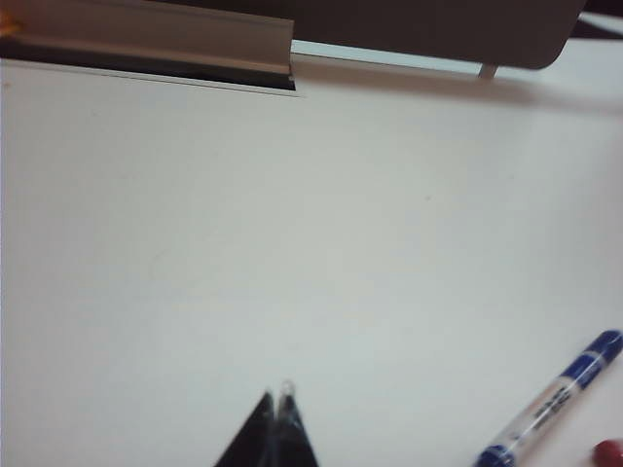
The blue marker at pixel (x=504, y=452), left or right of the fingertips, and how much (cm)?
right 9 centimetres
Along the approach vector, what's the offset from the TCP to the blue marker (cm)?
7 centimetres
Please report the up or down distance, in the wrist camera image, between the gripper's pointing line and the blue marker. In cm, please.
down 11 centimetres
